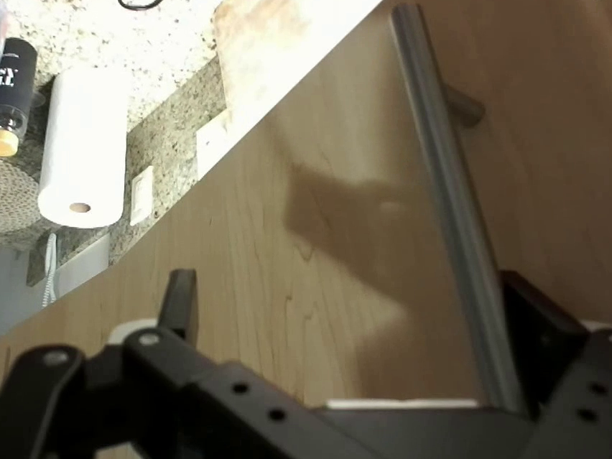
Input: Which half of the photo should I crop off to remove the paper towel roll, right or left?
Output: Left.
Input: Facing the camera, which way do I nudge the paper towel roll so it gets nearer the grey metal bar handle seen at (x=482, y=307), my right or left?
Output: Left.
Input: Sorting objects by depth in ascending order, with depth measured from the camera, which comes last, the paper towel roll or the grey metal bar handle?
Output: The paper towel roll.
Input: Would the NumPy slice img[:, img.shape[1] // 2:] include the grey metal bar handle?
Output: Yes.
